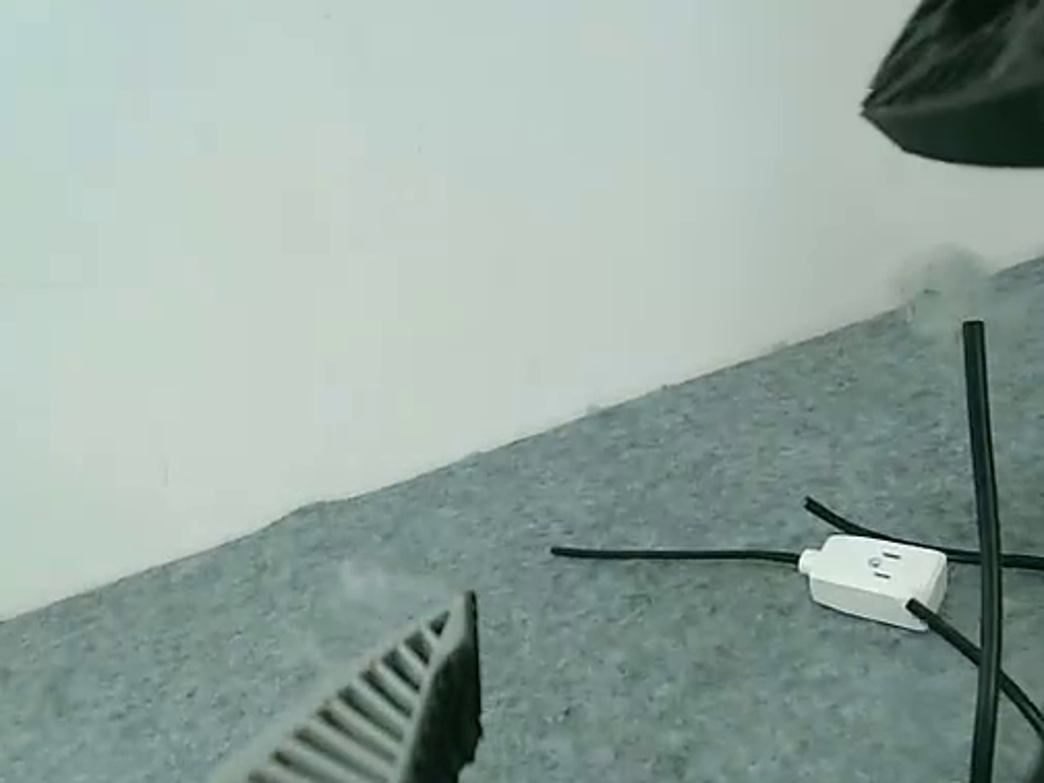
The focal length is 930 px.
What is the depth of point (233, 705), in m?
0.437
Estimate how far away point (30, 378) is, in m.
0.492
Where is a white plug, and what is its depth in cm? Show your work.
Position in the image: (862, 576)
Edge pixels: (801, 562), (942, 594)
Size in the image = √((942 - 801)² + (594 - 562)²) = 145 px
Real size ≈ 5.7 cm
Distance = focal length · real size / size in the image = 930 · 5.7 / 145 = 36.6 cm
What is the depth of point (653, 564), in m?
0.445
